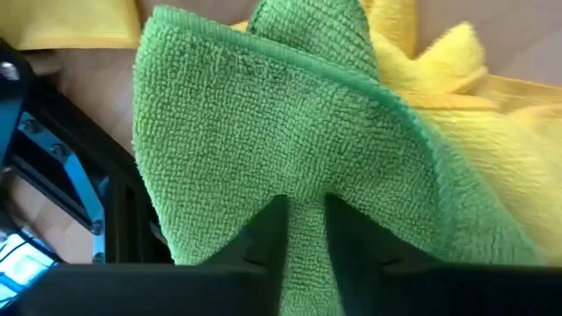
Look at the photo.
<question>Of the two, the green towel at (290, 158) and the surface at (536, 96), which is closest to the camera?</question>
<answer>the green towel at (290, 158)</answer>
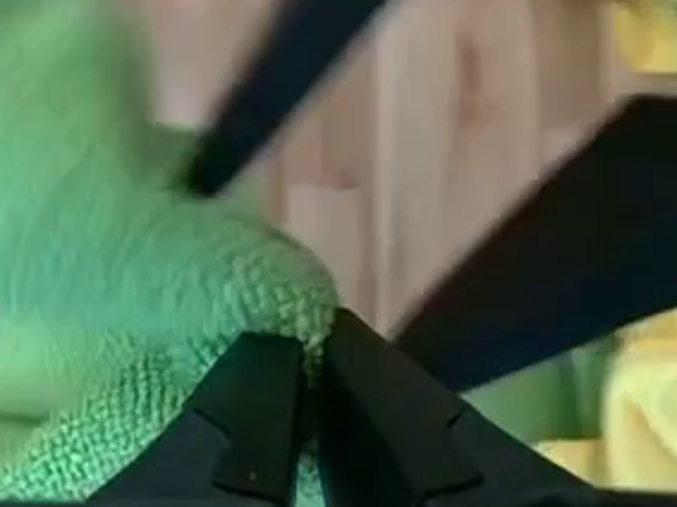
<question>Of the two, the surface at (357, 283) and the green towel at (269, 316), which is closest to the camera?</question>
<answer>the green towel at (269, 316)</answer>
